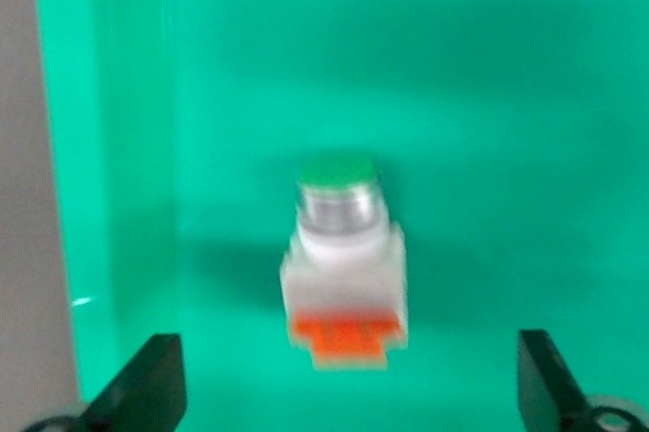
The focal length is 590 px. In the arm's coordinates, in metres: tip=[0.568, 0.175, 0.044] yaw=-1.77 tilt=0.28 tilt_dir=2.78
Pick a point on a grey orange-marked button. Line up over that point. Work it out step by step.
Grey orange-marked button: pixel (344, 258)
Spot straight below the gripper: (359, 327)
Gap right in the picture ≈ -0.004 m
Gap up in the picture ≈ 0.023 m
Picture right, in the arm's axes = (cos(yaw), sin(yaw)) = (cos(-1.77), sin(-1.77)) = (-0.198, -0.980)
Picture up, in the arm's axes = (-sin(yaw), cos(yaw)) = (0.980, -0.198)
Move = gap right × picture right + gap up × picture up = -0.004 × (-0.198, -0.980) + 0.023 × (0.980, -0.198) = (0.023, -0.001) m
New position = tip + move = (0.568, 0.175) + (0.023, -0.001) = (0.591, 0.174) m
Length of the move = √(0.023² + (-0.001)²) = 0.023 m
Lined up already (within 0.02 m)? 0.023 ≥ 0.02, so no
